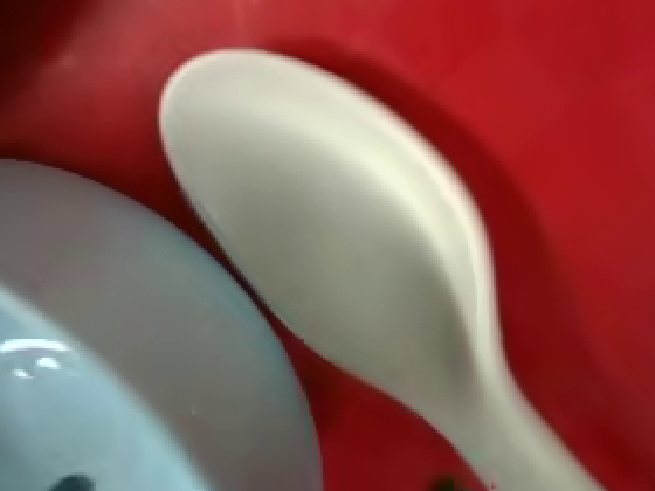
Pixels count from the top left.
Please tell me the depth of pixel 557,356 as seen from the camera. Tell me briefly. About 112 mm.
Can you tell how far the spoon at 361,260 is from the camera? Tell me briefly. The camera is 102 mm from the spoon at 361,260.
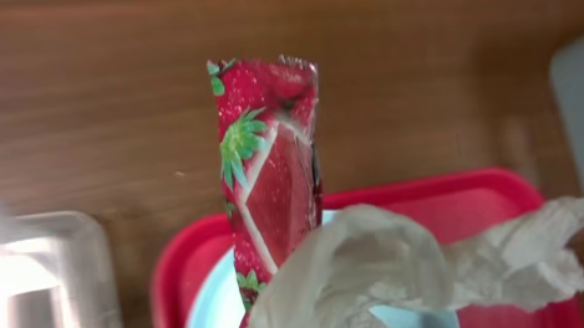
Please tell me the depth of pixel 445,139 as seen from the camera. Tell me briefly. About 326 mm.
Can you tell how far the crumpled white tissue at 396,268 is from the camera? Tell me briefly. The camera is 98 mm from the crumpled white tissue at 396,268.
